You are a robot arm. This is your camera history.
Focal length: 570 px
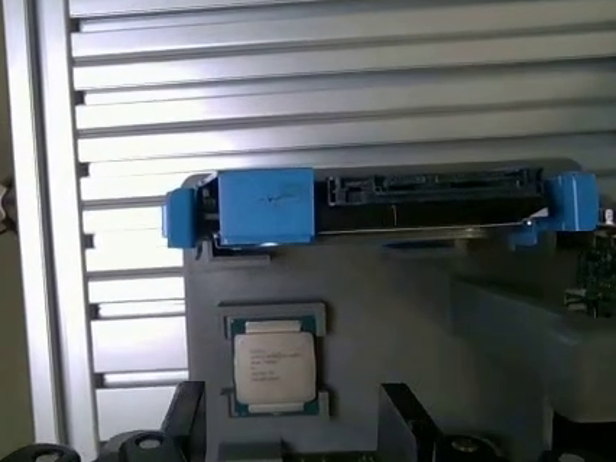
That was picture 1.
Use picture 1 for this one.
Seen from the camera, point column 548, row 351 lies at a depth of 0.19 m.
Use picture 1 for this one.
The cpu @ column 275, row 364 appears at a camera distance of 0.29 m.
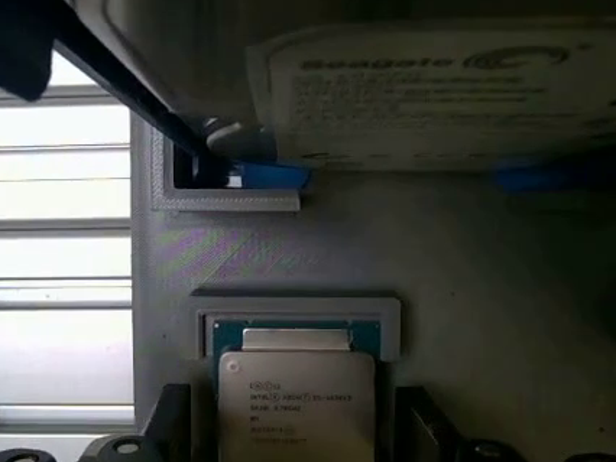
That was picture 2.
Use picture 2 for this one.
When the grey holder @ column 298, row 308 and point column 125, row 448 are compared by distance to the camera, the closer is point column 125, row 448.
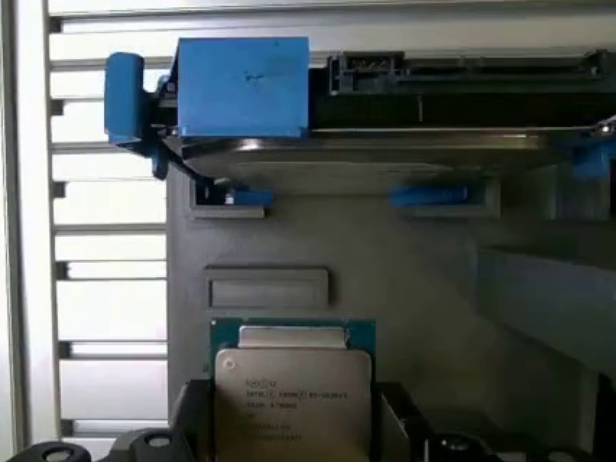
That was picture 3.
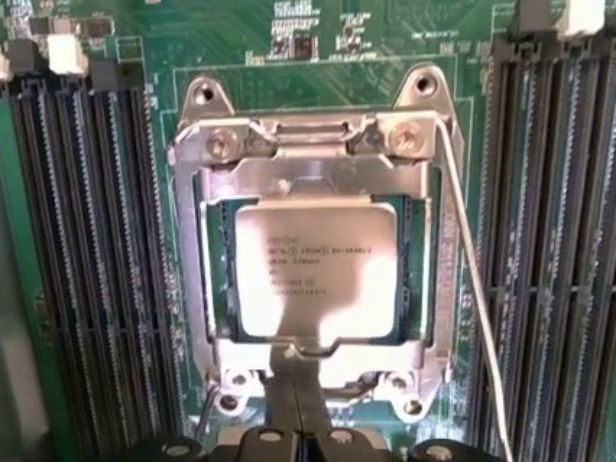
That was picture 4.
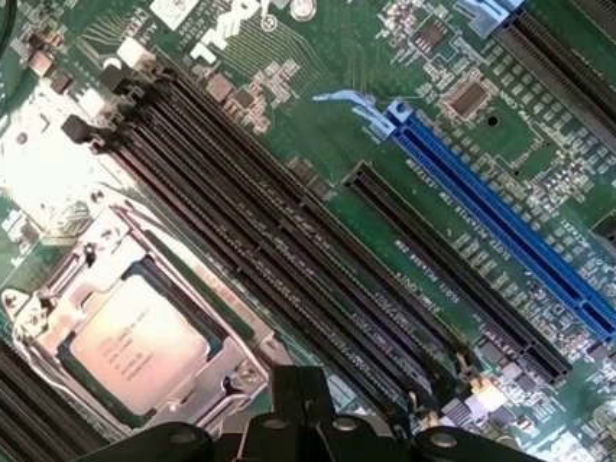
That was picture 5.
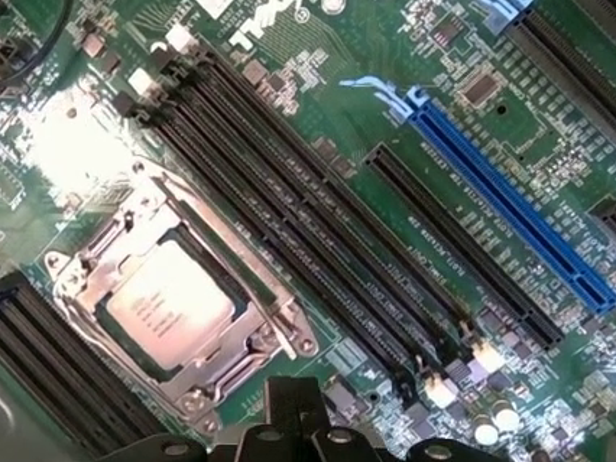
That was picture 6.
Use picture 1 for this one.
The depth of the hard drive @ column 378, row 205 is 0.16 m.
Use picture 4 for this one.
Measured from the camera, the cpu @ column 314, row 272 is 0.16 m away.
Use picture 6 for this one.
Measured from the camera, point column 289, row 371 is 0.22 m away.
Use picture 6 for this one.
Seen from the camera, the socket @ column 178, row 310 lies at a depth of 0.22 m.
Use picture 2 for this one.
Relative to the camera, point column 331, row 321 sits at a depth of 0.15 m.
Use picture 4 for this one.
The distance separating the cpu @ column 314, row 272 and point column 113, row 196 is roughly 0.06 m.
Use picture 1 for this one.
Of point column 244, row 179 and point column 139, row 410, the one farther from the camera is point column 139, row 410.
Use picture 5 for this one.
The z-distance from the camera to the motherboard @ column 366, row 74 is 0.18 m.
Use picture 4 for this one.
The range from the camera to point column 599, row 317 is 0.16 m.
